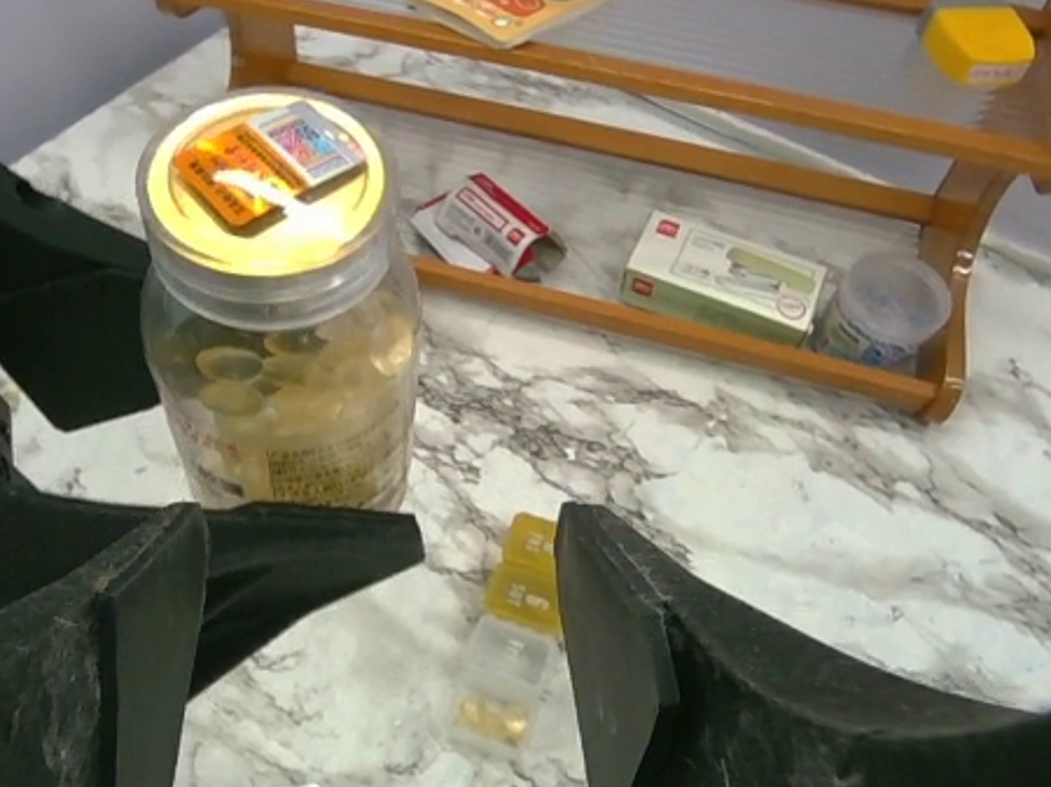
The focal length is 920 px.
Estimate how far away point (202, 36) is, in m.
0.81
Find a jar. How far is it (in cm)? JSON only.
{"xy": [281, 321], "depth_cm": 14.1}
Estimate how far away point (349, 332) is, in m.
0.15
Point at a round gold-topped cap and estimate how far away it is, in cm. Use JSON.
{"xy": [316, 230], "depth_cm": 13.5}
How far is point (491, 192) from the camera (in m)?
0.58
